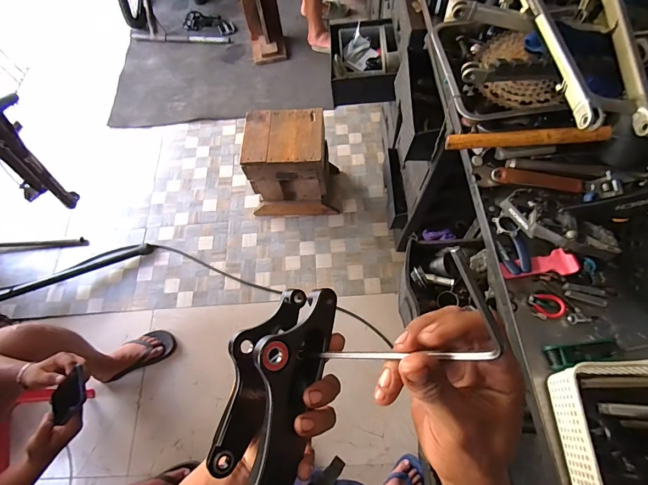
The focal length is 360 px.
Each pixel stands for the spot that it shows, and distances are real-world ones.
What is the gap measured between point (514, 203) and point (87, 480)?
1.580m

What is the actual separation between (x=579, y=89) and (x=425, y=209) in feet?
2.215

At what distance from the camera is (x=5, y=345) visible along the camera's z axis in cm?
95.8

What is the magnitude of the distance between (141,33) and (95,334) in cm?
175.4

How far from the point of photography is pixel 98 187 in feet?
5.888

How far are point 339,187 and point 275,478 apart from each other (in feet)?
5.063

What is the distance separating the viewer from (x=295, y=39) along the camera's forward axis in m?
2.097

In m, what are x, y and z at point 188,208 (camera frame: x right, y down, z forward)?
(-0.643, -0.163, 1.716)

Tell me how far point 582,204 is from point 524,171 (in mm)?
109

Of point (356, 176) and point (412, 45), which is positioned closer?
point (412, 45)

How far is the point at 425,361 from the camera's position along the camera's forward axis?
21.2 cm

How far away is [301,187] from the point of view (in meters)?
1.501

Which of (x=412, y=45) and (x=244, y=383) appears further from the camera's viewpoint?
(x=412, y=45)

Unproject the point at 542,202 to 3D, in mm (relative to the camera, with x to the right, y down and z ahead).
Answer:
(386, -71, 638)

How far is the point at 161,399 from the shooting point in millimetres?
1368

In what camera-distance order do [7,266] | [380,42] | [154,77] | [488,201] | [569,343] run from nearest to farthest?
[569,343] → [488,201] → [380,42] → [7,266] → [154,77]

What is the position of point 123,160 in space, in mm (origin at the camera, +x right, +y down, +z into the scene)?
(-1025, -419, 1843)

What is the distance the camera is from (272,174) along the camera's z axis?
137.4 cm

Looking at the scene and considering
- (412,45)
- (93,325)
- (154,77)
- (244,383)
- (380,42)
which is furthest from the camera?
(154,77)

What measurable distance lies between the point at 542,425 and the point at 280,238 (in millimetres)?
1243

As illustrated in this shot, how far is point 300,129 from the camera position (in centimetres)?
136.4

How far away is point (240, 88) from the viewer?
202.3 centimetres
